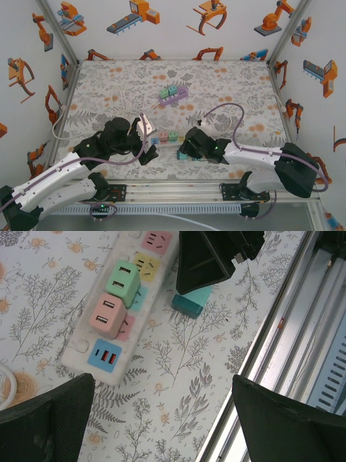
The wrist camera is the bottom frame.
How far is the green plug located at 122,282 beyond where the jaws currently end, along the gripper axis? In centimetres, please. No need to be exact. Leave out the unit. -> 13
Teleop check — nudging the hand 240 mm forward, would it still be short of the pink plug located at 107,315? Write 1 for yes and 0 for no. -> 0
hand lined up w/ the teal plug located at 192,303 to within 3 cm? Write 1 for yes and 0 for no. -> 0
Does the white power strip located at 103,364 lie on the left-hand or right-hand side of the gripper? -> left
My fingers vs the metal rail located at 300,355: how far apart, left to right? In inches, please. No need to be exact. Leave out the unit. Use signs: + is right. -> +8
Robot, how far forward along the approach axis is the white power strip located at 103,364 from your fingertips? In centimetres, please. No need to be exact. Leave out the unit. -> 8
